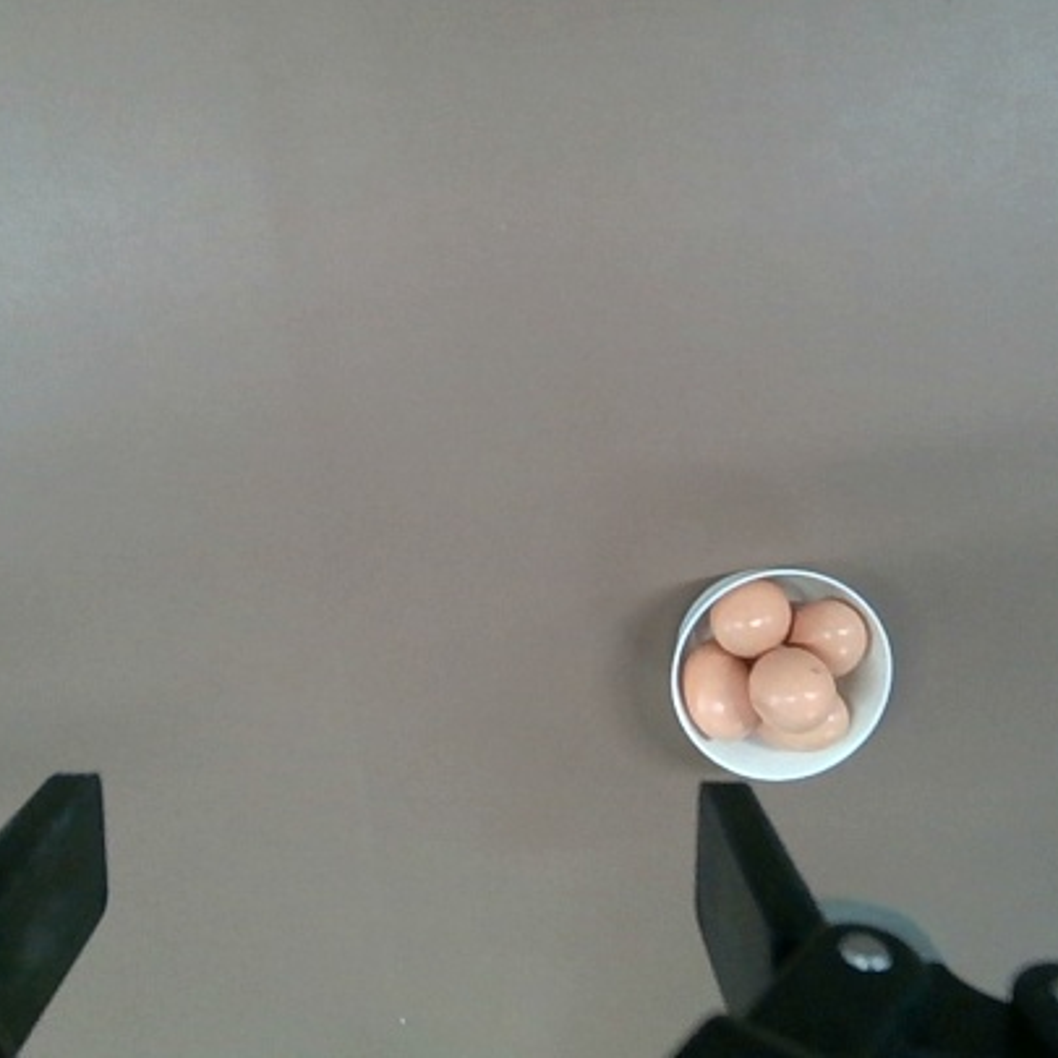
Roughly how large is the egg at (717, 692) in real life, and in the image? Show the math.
Real size ≈ 5.0 cm
Opposite edges: (707, 642), (727, 737)
Apparent size = √((727 - 707)² + (737 - 642)²) = 97 px
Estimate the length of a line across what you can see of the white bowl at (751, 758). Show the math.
Real size ≈ 11.3 cm
Opposite edges: (782, 570), (782, 779)
Apparent size = 779 - 570 = 209 px
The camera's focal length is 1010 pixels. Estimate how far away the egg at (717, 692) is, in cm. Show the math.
Depth = focal length × real size / apparent size = 1010 × 5.0 / 97 = 52.1 cm
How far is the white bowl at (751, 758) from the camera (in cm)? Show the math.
Depth = focal length × real size / apparent size = 1010 × 11.3 / 209 = 54.6 cm
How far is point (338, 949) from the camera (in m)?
0.61
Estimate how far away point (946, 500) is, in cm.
56.9
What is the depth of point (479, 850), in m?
0.60
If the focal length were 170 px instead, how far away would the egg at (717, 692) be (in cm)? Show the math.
Depth = focal length × real size / apparent size = 170 × 5.0 / 97 = 8.8 cm
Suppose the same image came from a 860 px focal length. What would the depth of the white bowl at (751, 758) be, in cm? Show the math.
Depth = focal length × real size / apparent size = 860 × 11.3 / 209 = 46.5 cm
